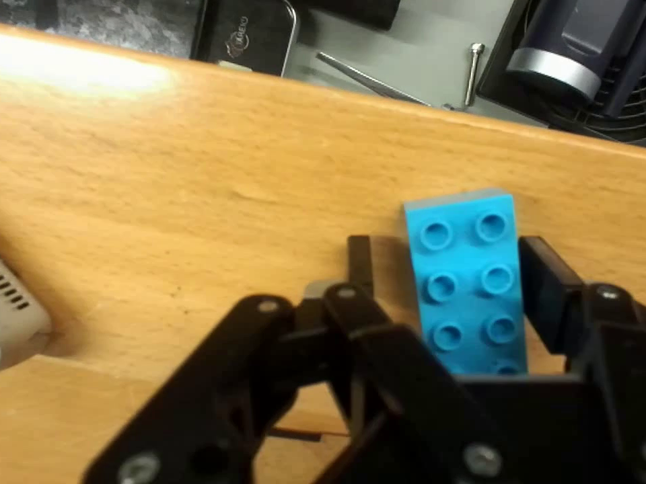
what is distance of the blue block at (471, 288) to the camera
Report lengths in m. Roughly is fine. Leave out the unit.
0.15

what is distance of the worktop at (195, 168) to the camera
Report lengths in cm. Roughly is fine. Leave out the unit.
18

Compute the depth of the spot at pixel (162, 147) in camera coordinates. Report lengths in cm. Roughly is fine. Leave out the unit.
18

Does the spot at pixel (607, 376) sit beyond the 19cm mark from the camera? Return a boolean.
False

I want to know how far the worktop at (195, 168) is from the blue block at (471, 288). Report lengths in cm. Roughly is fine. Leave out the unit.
10

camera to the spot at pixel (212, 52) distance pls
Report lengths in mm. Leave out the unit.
304

